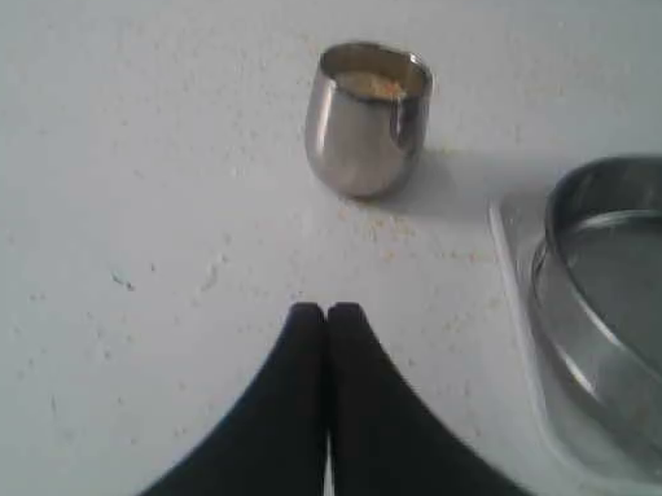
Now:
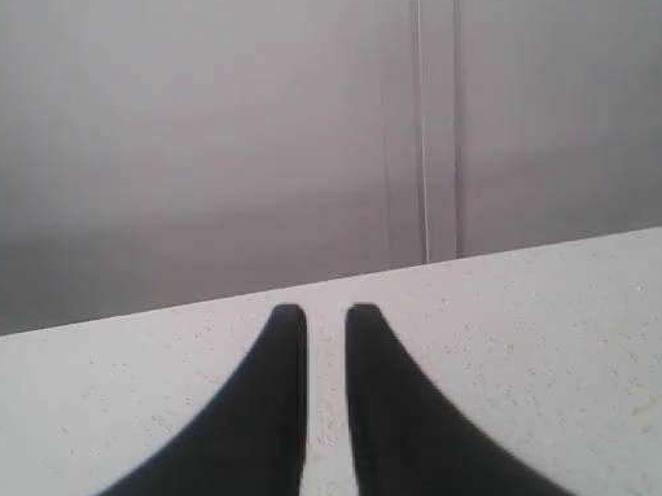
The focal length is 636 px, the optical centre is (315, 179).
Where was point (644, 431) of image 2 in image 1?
[532, 98]
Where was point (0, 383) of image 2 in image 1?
out of view
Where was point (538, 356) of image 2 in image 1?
[465, 45]
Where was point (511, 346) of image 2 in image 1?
[445, 36]
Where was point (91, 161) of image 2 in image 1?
out of view
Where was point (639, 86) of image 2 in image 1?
out of view
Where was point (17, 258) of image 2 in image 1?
out of view
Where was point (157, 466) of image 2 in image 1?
on the gripper
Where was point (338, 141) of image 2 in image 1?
out of view
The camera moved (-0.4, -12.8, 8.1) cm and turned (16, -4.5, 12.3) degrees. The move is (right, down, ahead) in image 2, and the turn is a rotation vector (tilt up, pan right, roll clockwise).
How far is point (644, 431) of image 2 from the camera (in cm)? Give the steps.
Match in image 1: (532, 98)
Lens distortion: small
Without the rotation = (532, 98) rotated by (-16, 4.5, -12.3) degrees = (584, 225)
Shift in y = 225 - 431 = -206 px
Pixels from centre = 225 - 179 = 46 px
Depth = (focal length × move down - pixels from centre × move ahead) / shift = (636 × (-12.8) - 46 × 8.1) / (-206) = (-8140.8 - 372.6) / (-206) = -8513.4 / (-206) = 41.3 cm
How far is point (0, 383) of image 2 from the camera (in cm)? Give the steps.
Match in image 1: out of view, so can't triangulate
Estimated depth ≈ 54.3 cm
